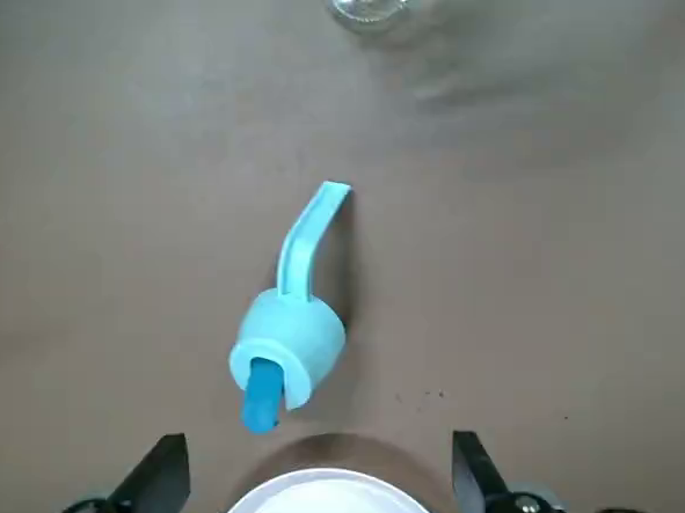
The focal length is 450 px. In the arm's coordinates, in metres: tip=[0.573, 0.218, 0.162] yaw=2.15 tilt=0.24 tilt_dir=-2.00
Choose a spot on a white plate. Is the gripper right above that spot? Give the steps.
White plate: at (308, 512)
Going straight down, the gripper lands at: (366, 377)
Gap right in the image ≈ -0.040 m
Gap up in the image ≈ -0.092 m
Image right, in the arm's axes = (cos(yaw), sin(yaw)) = (cos(2.15), sin(2.15)) = (-0.547, 0.837)
Image up, in the arm's axes = (-sin(yaw), cos(yaw)) = (-0.837, -0.547)
Move = gap right × image right + gap up × image up = -0.040 × (-0.547, 0.837) + (-0.092) × (-0.837, -0.547) = (0.099, 0.017) m
Goal = tip + move = (0.573, 0.218) + (0.099, 0.017) = (0.672, 0.235) m
Distance to move = √(0.099² + 0.017²) = 0.100 m
Lined up (within 0.02 m)? 0.100 ≥ 0.02, so no
